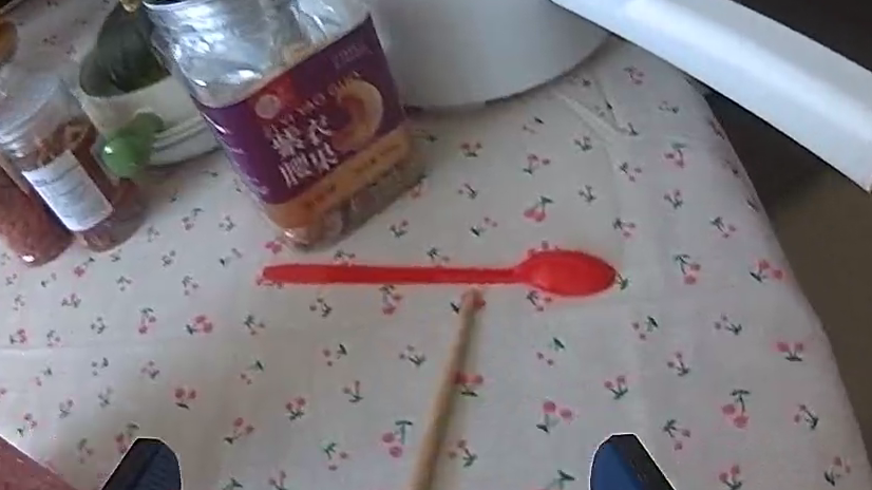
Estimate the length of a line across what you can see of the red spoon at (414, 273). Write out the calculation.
Physical size: about 19.4 cm
Endpoints: (260, 273), (619, 273)
Size in pixels = 619 - 260 = 359 px
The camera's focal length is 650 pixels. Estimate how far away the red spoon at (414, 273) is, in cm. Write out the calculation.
Depth = focal length * physical size / size in pixels = 650 * 19.4 / 359 = 35.1 cm
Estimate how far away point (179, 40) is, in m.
0.28
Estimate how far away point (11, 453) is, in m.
0.26
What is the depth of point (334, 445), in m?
0.29
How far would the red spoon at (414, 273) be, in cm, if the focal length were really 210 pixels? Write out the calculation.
Depth = focal length * physical size / size in pixels = 210 * 19.4 / 359 = 11.3 cm
